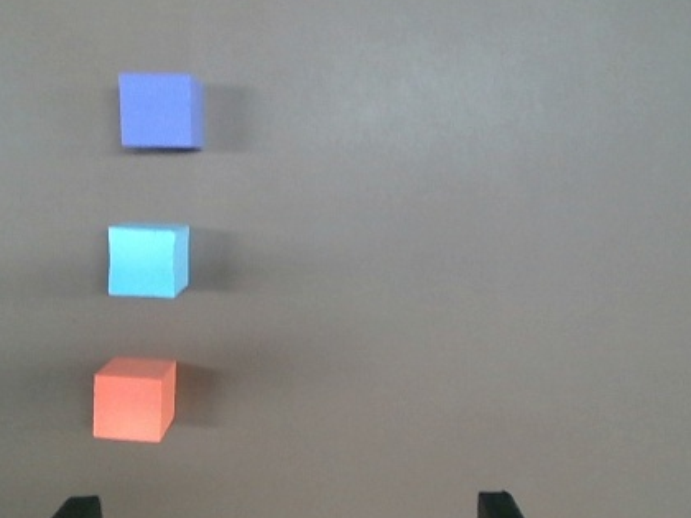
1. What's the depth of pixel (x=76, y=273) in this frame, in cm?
Roughly 61.0 cm.
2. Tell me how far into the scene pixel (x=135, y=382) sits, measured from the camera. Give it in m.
Pixel (x=135, y=382) sits about 0.567 m away.
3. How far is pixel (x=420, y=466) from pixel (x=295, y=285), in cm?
Close to 22.8 cm.
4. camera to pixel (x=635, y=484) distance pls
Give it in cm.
Pixel (x=635, y=484) sits about 66.3 cm away.
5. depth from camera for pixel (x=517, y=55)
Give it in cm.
I'd say 59.4 cm.
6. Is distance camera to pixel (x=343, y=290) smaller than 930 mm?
yes
